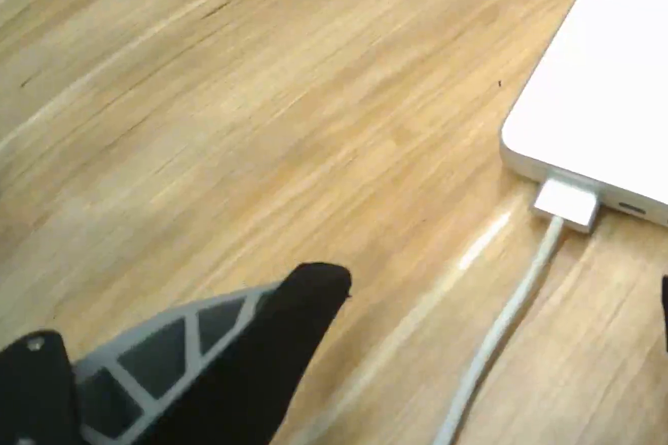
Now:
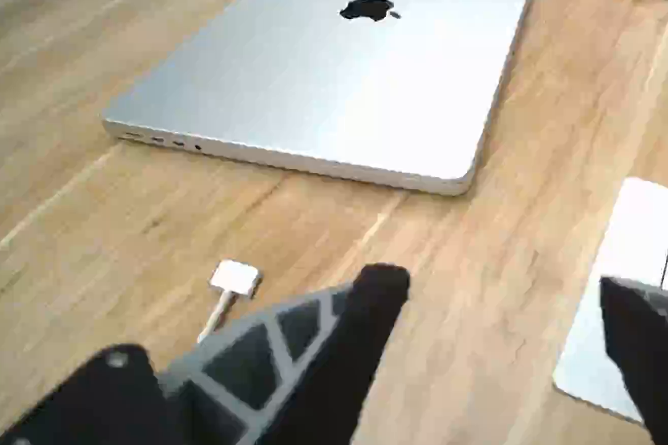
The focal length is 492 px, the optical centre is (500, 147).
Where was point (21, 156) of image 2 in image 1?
[316, 179]
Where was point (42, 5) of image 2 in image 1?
out of view
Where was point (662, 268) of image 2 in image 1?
out of view
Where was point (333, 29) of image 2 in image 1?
out of view
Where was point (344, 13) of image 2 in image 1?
out of view
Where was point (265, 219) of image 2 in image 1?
out of view
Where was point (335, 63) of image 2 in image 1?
out of view
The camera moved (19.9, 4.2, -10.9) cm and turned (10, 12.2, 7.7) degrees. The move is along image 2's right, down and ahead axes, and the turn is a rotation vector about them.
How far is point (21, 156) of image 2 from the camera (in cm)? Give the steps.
In image 1: (316, 179)
Lens distortion: too large to triangulate
Depth by eye ≈ 25.2 cm
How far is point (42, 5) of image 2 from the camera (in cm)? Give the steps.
In image 1: out of view, so can't triangulate
Depth by eye ≈ 40.9 cm
